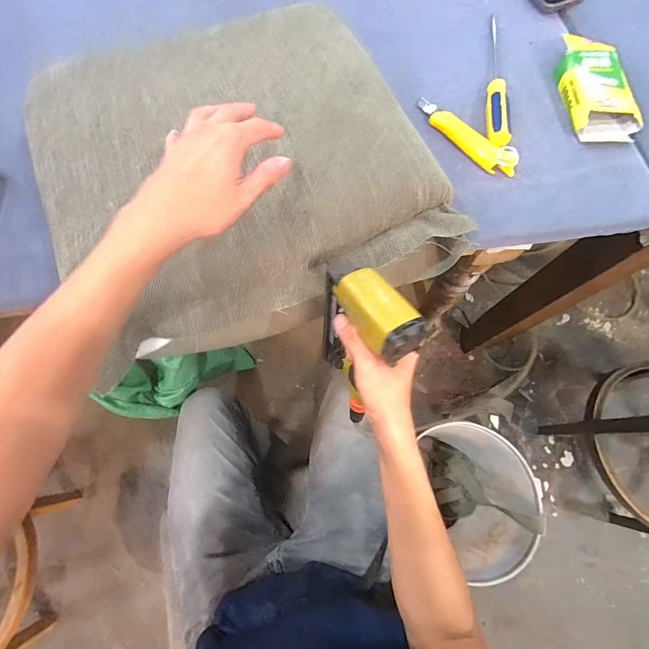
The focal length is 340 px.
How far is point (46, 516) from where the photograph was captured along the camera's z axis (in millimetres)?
1018

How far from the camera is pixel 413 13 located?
58.4 centimetres

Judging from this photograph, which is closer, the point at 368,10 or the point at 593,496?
the point at 368,10

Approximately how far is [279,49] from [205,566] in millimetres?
730

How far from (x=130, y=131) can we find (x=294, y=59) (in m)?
0.226

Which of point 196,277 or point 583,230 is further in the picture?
point 583,230

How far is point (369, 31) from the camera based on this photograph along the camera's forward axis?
57.0 cm

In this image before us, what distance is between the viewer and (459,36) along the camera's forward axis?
571mm

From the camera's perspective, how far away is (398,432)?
338mm

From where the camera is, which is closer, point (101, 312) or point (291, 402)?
point (101, 312)

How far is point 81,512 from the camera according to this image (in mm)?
1055

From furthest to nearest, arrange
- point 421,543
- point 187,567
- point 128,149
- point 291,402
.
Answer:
point 291,402
point 187,567
point 128,149
point 421,543

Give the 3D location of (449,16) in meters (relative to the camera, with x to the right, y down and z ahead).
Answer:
(0.214, -0.526, 0.582)

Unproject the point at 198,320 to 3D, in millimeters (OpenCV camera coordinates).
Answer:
(-137, -4, 372)

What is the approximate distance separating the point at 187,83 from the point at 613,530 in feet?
4.858

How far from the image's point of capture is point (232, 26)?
472 millimetres

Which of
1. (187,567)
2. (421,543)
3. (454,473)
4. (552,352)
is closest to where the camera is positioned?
(421,543)

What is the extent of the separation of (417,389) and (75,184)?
3.397ft

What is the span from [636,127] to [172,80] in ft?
2.113

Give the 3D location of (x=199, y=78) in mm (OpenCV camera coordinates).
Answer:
(-157, -309, 429)

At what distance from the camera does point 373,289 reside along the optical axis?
32.4 cm

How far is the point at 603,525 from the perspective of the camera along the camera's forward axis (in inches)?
39.54

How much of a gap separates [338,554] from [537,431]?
912mm
